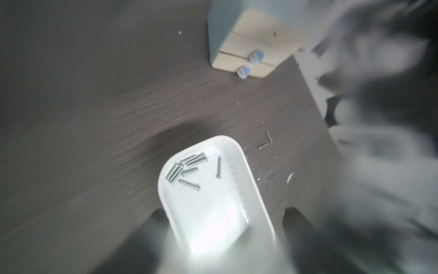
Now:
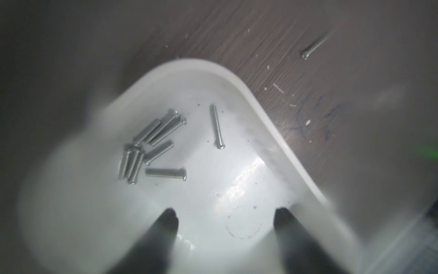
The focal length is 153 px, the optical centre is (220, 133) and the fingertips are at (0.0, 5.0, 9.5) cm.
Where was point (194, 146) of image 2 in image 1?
[207, 174]
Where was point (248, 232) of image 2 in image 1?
[221, 239]
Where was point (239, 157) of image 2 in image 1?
[226, 186]
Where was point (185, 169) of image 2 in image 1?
[199, 185]
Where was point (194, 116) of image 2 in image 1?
[210, 159]
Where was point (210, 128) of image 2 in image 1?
[216, 167]
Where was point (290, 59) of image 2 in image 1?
[253, 147]
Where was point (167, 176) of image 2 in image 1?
[190, 186]
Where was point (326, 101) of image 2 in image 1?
[266, 171]
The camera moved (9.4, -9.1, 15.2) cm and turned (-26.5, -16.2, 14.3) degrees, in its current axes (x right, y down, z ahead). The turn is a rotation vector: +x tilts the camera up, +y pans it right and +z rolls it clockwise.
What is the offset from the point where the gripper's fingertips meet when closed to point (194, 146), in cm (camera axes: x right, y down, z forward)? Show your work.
In image 1: (207, 174)
Lens distortion: small
Without the rotation = (207, 174) rotated by (26.5, 16.2, -14.3) degrees = (253, 99)
Parallax in x = 253 - 194 = 59 px
Pixels from centre = 253 - 220 = 33 px
Depth = (focal length * move right - pixels from centre * move ahead) / parallax = (153 * 9.4 - 33 * 15.2) / 59 = (1438.2 - 501.6) / 59 = 936.6 / 59 = 15.9 cm
Right of the camera: about -2.7 cm
Down from the camera: about 1.2 cm
Offset = (right, down, depth) - fingertips = (-2.7, 1.2, 15.9) - (0.0, 5.0, 9.5) = (-2.7, -3.8, 6.4) cm
Between the fingers? no
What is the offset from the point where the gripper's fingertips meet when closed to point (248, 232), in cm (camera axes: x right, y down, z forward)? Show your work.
In image 1: (221, 239)
Lens distortion: small
Without the rotation = (221, 239) rotated by (26.5, 16.2, -14.3) degrees = (277, 150)
Parallax in y = 150 - 232 = -82 px
Pixels from centre = 150 - 133 = 17 px
Depth = (focal length * move down - pixels from centre * move ahead) / parallax = (153 * (-9.1) - 17 * 15.2) / (-82) = (-1392.3 - 258.4) / (-82) = -1650.7 / (-82) = 20.1 cm
Right of the camera: about 3.7 cm
Down from the camera: about 12.1 cm
Offset = (right, down, depth) - fingertips = (3.7, 12.1, 20.1) - (0.0, 5.0, 9.5) = (3.7, 7.1, 10.6) cm
Between the fingers? no
